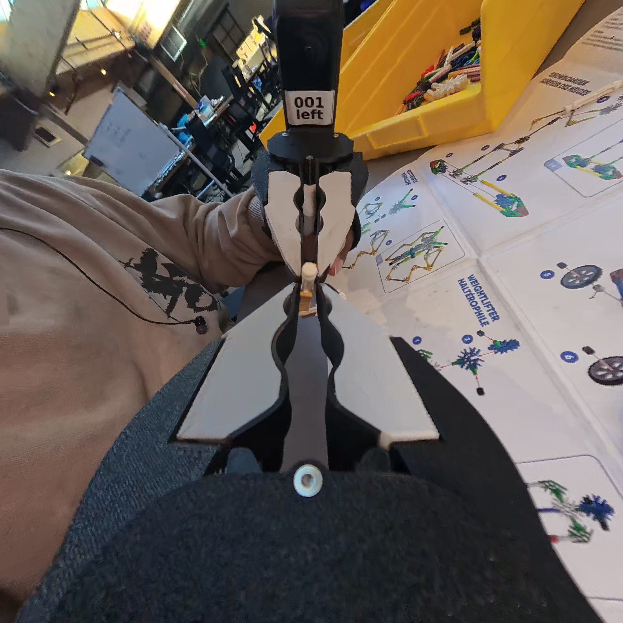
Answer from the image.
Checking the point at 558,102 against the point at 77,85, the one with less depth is the point at 558,102.
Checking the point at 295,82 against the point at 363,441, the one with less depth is the point at 363,441.
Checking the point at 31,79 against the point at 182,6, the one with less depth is the point at 31,79.
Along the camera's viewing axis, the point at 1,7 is 3.91 m out.
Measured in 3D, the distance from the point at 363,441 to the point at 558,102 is 0.33 m.
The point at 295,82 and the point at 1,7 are 7.37 m apart.
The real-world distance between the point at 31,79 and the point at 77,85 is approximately 1.07 m.
